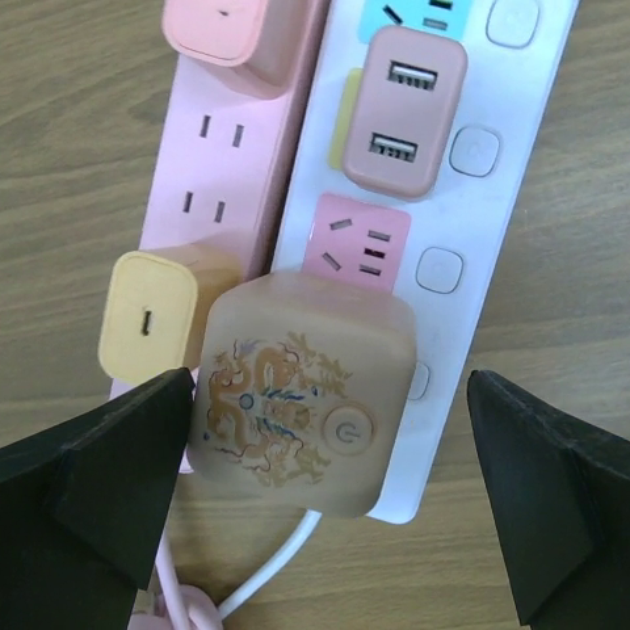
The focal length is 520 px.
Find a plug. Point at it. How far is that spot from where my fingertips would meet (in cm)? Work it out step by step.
Where the fingertips would meet: pixel (331, 378), depth: about 14.9 cm
Plug: pixel (414, 72), depth: about 12.7 cm
Ahead = object depth - fingertip depth = 12.7 - 14.9 = -2.2 cm
Right of the fingertips: about 2.1 cm
Down from the fingertips: about -7.8 cm
Straight-line distance = sqrt(ahead^2 + right^2 + down^2) = sqrt((-2.2)^2 + 2.1^2 + (-7.8)^2) = 8.4 cm
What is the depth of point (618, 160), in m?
0.19
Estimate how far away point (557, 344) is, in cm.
21.0
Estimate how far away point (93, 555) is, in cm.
9.3
